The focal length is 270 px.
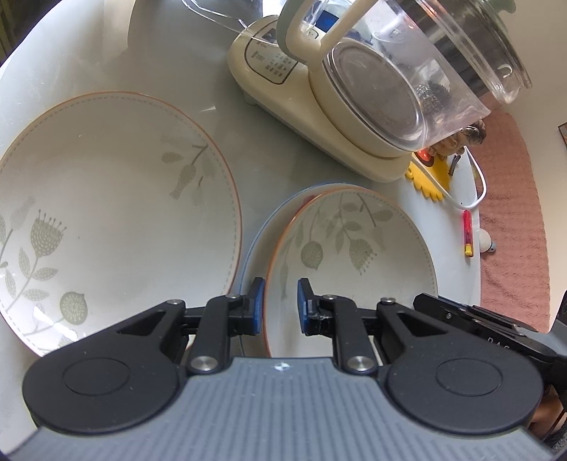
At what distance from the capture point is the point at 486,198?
1.215 metres

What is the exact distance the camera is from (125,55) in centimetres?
18.3

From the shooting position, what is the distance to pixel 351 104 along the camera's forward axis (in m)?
0.205

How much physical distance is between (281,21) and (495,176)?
5.387 feet

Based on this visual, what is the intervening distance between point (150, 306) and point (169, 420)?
12.6cm

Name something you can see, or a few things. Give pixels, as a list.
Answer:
- glass kettle [408,82]
- blue-rimmed flower plate [264,227]

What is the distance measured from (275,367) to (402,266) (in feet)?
0.635

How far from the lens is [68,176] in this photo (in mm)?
140

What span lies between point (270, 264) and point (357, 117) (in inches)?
5.60

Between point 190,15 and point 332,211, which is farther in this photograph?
point 190,15

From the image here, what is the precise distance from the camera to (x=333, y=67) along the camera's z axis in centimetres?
20.6

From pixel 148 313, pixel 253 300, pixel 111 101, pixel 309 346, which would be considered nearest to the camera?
pixel 148 313

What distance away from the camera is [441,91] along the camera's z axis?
0.168 meters

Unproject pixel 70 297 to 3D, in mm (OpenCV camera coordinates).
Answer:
(-134, 45, 128)

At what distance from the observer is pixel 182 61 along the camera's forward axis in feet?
0.689

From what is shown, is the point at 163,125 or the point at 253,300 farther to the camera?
the point at 163,125

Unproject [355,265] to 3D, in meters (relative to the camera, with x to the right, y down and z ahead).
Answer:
(0.060, 0.031, 0.212)

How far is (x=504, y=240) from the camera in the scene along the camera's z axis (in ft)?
3.583
